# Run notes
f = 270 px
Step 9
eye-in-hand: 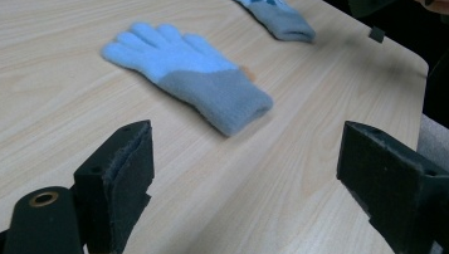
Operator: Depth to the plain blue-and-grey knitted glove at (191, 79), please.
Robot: I'd say 19.4 cm.
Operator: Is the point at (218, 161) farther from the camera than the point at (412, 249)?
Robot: yes
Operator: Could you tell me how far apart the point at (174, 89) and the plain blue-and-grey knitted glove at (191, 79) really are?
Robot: 1.4 cm or so.
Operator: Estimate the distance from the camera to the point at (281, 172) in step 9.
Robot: It's about 18.6 cm away.
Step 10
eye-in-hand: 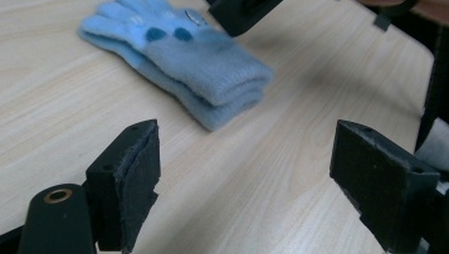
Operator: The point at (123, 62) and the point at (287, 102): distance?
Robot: Somewhere around 12.6 cm.
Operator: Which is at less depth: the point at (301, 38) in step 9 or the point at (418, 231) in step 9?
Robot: That would be the point at (418, 231) in step 9.
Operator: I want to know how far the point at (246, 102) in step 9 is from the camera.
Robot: That's 19.5 cm.
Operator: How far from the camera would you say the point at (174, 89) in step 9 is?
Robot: Looks like 19.1 cm.
